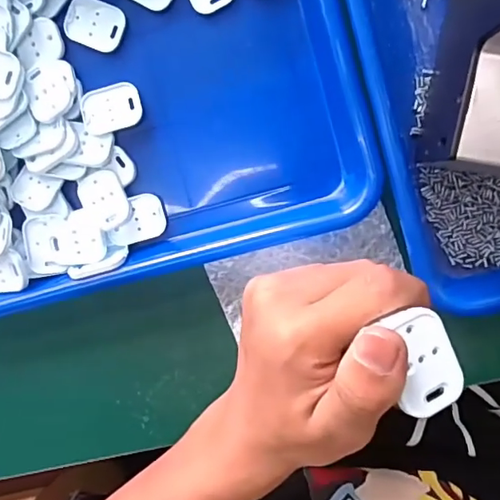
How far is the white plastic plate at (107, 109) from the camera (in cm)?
34.2
